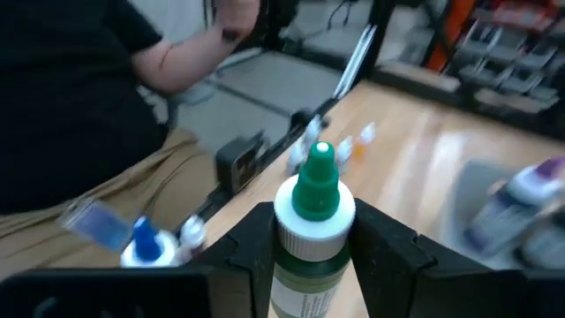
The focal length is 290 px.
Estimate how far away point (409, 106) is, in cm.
55.1
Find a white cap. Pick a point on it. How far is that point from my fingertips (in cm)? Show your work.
Where the fingertips would meet: at (311, 209), depth: about 10.9 cm
White cap: at (192, 230), depth: about 23.3 cm
Ahead = object depth - fingertip depth = 23.3 - 10.9 = 12.4 cm
Right of the fingertips: about -8.5 cm
Down from the fingertips: about 3.9 cm
Total distance = sqrt(ahead^2 + right^2 + down^2) = sqrt(12.4^2 + (-8.5)^2 + 3.9^2) = 15.5 cm
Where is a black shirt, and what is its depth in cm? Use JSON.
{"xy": [81, 131], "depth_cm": 49.9}
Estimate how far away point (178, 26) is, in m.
2.201
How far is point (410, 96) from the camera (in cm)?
58.9
